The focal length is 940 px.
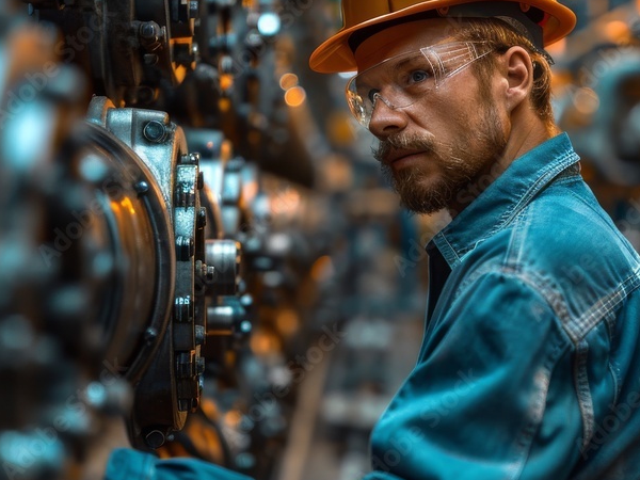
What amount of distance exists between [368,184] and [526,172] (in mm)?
13067

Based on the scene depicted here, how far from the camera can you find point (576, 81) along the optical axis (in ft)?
36.2

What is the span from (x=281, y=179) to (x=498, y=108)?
102 inches

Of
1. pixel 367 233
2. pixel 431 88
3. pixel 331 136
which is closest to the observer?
pixel 431 88

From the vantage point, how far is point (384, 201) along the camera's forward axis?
1247 cm

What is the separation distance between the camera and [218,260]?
161 centimetres

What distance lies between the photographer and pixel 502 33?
136cm

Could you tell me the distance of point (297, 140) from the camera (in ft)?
13.0

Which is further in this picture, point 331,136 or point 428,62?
point 331,136

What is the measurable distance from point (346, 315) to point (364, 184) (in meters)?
5.66

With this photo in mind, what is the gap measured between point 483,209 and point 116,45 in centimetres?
63

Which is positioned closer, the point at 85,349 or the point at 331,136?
the point at 85,349

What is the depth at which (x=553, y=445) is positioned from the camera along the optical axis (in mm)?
978

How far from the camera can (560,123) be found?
9.42m

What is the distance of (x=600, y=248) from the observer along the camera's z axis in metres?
1.14

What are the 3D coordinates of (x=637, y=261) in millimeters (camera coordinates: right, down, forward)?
(415, 29, 1222)

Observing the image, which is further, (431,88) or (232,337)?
(232,337)

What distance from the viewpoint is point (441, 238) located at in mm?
1333

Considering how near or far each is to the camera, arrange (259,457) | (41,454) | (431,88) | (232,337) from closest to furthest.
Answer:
1. (41,454)
2. (431,88)
3. (232,337)
4. (259,457)

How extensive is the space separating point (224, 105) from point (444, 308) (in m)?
1.19

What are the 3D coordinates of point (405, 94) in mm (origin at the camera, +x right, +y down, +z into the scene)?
(122, -207, 1337)

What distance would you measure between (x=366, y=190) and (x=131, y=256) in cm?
1268

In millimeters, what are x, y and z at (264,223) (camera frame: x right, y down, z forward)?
(-155, -46, 2613)
